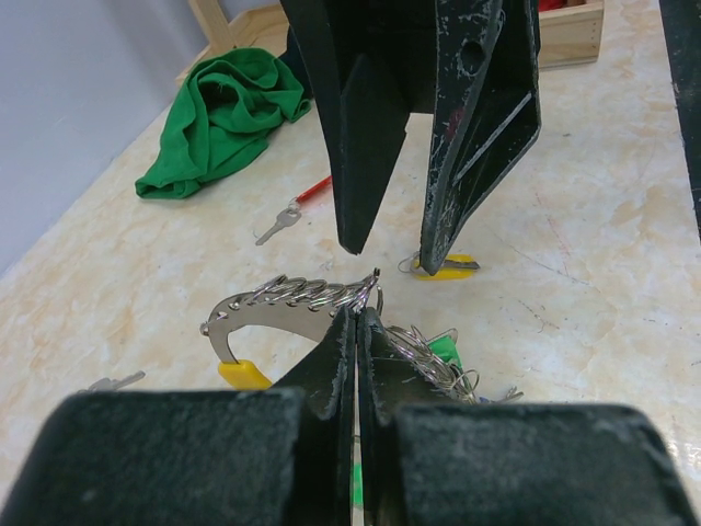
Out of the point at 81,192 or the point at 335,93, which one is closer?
the point at 335,93

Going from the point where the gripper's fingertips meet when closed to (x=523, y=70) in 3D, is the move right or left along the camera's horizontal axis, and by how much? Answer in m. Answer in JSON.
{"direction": "right", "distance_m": 0.060}

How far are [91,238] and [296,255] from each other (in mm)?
297

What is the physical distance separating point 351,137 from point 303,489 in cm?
14.5

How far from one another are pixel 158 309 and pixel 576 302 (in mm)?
351

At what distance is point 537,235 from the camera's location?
1.065 feet

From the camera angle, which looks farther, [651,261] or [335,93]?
[651,261]

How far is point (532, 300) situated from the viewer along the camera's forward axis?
0.291 metres

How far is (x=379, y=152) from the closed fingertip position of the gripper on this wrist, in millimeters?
80

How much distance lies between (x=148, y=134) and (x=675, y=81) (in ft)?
2.238

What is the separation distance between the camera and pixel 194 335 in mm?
363

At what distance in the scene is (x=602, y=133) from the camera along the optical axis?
373 mm

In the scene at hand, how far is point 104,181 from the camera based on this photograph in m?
0.607

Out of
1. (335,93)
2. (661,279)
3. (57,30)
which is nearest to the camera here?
(335,93)

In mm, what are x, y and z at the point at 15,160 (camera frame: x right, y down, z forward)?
(-429, -130, 533)

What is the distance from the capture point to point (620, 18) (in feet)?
1.579

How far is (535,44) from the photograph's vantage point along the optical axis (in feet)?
0.514

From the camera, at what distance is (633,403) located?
233 mm

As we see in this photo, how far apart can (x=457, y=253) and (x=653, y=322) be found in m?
0.135

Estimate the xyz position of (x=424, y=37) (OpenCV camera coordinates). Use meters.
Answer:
(0.026, -0.087, 0.165)

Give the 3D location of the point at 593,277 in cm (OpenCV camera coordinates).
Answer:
(16.1, 1.0, 28.8)

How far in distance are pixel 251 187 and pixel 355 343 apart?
39.8cm

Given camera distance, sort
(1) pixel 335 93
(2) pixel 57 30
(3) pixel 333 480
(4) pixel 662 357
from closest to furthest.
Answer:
1. (3) pixel 333 480
2. (1) pixel 335 93
3. (4) pixel 662 357
4. (2) pixel 57 30

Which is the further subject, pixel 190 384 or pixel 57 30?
pixel 57 30

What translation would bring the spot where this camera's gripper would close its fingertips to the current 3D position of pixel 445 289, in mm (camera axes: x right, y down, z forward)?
(65, 0, 168)

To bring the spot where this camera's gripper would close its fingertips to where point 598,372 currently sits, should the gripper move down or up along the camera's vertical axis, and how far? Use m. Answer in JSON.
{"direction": "down", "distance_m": 0.044}

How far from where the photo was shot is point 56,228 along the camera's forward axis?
1.835ft
